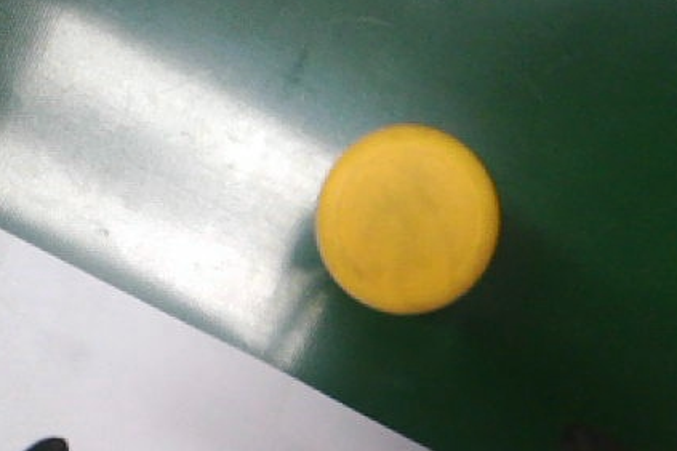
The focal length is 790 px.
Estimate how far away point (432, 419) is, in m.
0.238
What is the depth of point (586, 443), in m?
0.108
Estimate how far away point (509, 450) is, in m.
0.237
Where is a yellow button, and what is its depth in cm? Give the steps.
Location: (407, 210)
Endpoints: (317, 219), (500, 219)
Size in pixels = 500 - 317 = 183 px
Actual size ≈ 4.1 cm
Depth = focal length × actual size / size in pixels = 790 × 4.1 / 183 = 17.7 cm
